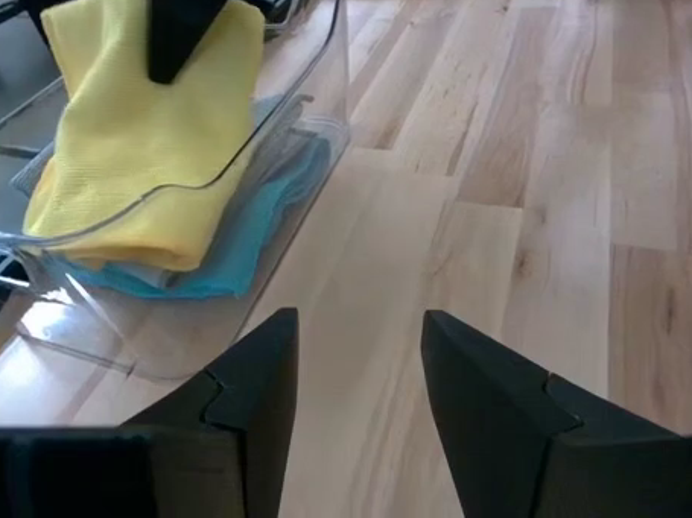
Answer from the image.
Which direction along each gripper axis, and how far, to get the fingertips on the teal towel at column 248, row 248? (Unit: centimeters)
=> 5.1 cm to the left, 3.3 cm down, 14.9 cm forward.
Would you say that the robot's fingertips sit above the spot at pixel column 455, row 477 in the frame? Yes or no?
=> Yes.
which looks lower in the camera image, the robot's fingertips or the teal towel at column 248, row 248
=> The robot's fingertips.
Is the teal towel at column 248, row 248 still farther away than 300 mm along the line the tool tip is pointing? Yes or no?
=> No.
